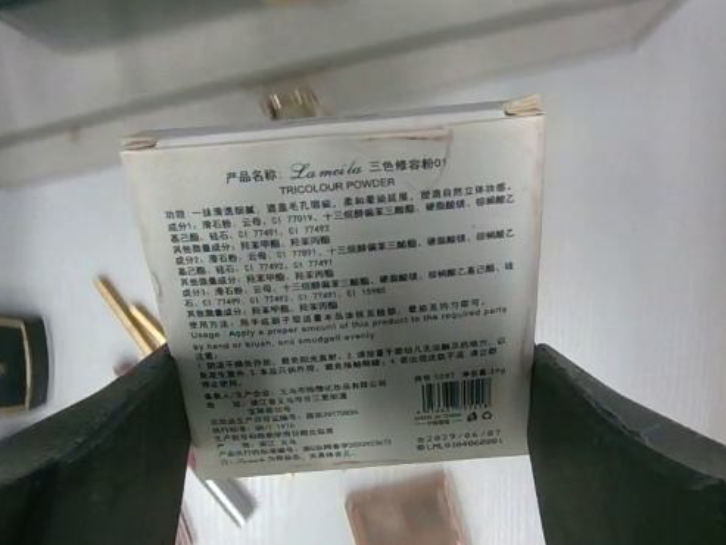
The white printed packet at (337, 310) is at a depth of 12.7 centimeters.
The spot at pixel (486, 186) and the white printed packet at (337, 310) are 3.8 centimeters apart.
Weighing the spot at pixel (379, 178) against the spot at pixel (603, 142) for camera distance, the nearer is the spot at pixel (379, 178).
The picture puts the spot at pixel (265, 221) at a depth of 11.9 centimeters.
A string stretched from the spot at pixel (265, 221) to the spot at pixel (594, 5) would measure 20.8 centimeters.
